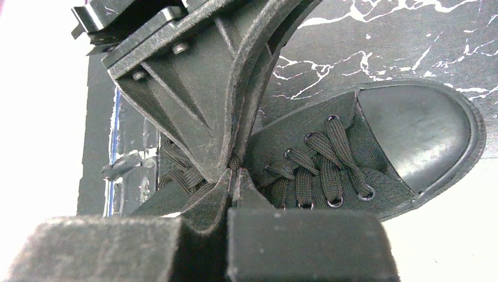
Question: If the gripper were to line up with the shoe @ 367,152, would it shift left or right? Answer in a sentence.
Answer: The side of the gripper that the shoe @ 367,152 is on is the right.

